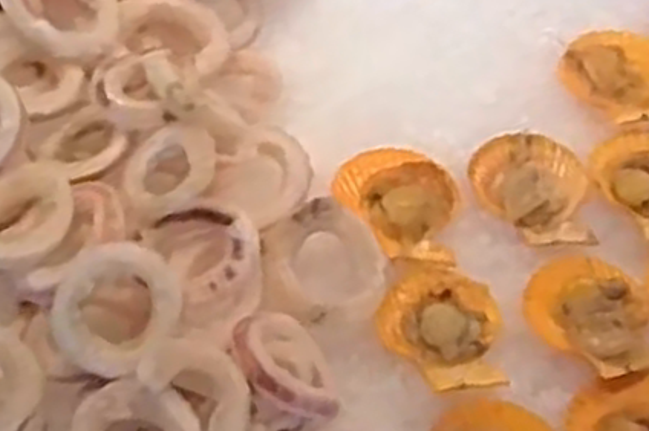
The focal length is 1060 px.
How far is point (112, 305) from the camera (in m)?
0.460
